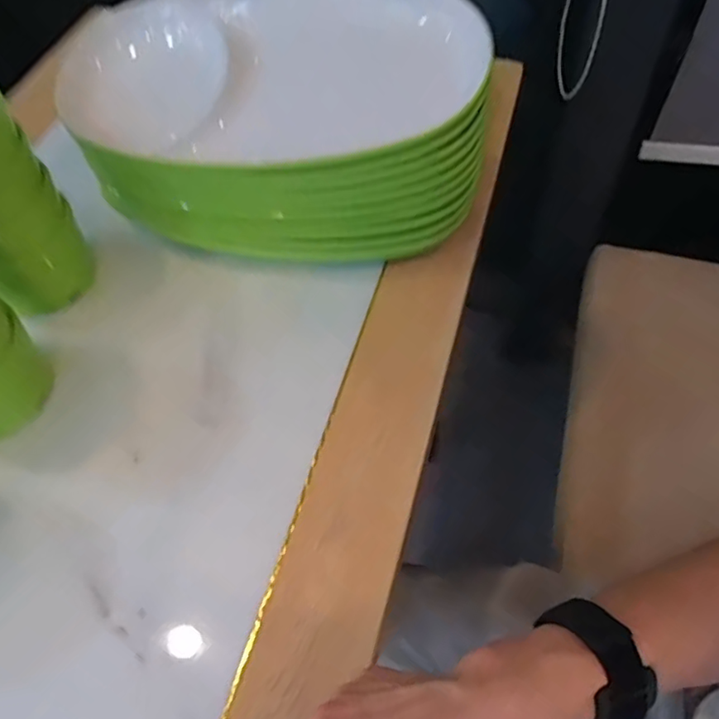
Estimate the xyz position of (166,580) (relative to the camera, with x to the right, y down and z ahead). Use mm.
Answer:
(-133, 153, 400)

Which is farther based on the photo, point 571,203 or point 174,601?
point 571,203

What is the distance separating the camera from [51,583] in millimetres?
399

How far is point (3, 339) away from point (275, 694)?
32.2 cm

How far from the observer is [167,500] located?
429 mm

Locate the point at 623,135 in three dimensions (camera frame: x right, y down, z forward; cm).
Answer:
(45.2, -38.2, 97.9)

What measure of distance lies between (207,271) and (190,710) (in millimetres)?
366

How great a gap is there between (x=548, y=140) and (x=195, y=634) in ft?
3.383

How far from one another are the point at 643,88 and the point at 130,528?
929 millimetres

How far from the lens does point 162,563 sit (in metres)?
0.406

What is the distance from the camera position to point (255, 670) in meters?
0.367

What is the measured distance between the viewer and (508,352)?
1.456 metres

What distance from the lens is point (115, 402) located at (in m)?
0.479

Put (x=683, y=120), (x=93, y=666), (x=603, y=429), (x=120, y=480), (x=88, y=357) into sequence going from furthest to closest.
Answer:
(x=683, y=120) > (x=603, y=429) > (x=88, y=357) > (x=120, y=480) > (x=93, y=666)

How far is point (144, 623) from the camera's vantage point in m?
0.386

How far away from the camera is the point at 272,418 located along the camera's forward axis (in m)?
0.465

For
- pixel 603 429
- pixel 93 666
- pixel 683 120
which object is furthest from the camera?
pixel 683 120

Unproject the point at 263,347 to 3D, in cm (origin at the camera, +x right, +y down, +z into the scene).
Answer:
(-8.2, -0.9, 51.0)

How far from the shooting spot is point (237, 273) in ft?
1.826

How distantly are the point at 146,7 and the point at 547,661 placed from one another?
0.569 meters

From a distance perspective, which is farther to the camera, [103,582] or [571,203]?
[571,203]

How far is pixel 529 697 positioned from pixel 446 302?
340 millimetres

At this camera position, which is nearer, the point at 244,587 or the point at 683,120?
the point at 244,587
